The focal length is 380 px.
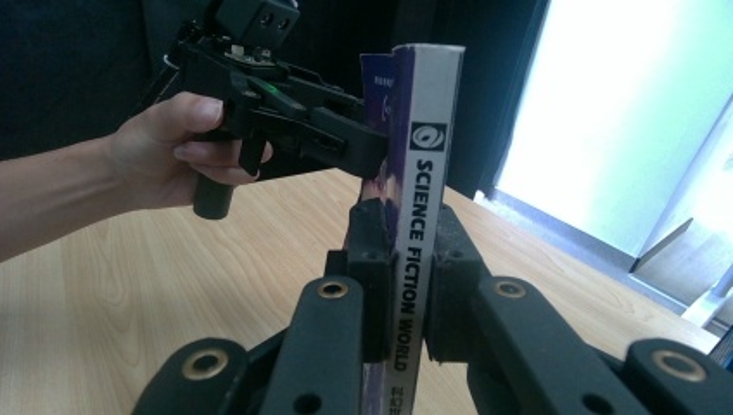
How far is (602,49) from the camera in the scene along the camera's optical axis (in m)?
1.533

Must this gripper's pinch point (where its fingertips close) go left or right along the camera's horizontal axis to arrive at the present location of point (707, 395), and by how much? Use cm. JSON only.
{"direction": "right", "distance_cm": 3.4}

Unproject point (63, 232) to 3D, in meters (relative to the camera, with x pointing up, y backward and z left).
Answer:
(-0.018, -0.267, 0.217)

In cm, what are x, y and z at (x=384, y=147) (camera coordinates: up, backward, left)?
(2.7, -17.3, -0.9)

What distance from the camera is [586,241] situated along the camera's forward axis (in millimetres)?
1715

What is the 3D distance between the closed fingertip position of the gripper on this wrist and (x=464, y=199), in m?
0.530

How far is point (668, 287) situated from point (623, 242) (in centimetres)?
23.1

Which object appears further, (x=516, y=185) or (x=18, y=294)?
(x=516, y=185)

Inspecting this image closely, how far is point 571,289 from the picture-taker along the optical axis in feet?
1.444

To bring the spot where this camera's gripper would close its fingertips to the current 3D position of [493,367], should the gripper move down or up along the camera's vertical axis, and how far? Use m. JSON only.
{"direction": "down", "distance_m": 0.023}

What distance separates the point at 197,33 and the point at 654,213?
5.935 feet

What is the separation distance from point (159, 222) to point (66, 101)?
78.9 cm

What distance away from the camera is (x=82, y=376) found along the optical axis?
278 millimetres

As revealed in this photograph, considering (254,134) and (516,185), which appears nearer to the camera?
(254,134)

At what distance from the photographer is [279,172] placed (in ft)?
4.808

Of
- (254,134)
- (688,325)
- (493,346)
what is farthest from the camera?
(688,325)

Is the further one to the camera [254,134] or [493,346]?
[254,134]

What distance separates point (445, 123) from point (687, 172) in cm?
179.3

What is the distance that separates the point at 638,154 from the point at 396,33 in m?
1.090

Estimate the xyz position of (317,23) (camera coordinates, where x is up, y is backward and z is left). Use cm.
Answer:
(61.2, -124.8, 16.2)

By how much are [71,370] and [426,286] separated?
32.6 cm

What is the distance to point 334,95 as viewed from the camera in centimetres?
24.1

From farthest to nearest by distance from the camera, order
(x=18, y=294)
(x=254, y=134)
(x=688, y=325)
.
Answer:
(x=688, y=325) > (x=18, y=294) > (x=254, y=134)

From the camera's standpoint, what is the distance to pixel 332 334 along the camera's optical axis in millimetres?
57

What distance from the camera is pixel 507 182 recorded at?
201.5 cm

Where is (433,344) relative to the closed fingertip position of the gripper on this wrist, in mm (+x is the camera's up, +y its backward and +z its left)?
(-23, 32, -6)

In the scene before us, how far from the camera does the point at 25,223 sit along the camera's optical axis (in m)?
0.251
